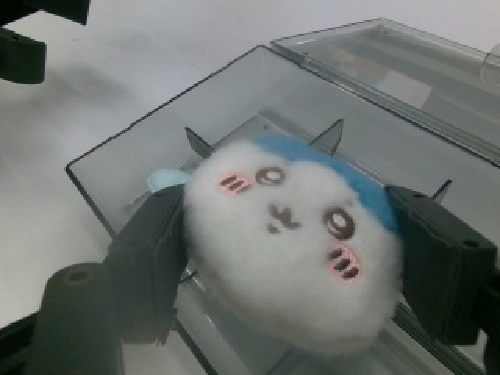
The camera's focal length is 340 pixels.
What horizontal direction, left or right, takes the small plush toy to the lid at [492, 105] in this picture?
Right
Is the small plush toy too broad to fit between fingers with a 90 mm opening?
No
Relative to the photo, should the lid be pushed down or up so it arrives at the small plush toy?
Down
Answer farther or closer: relative to the camera, which way must the lid move to reach the small plush toy?
Closer
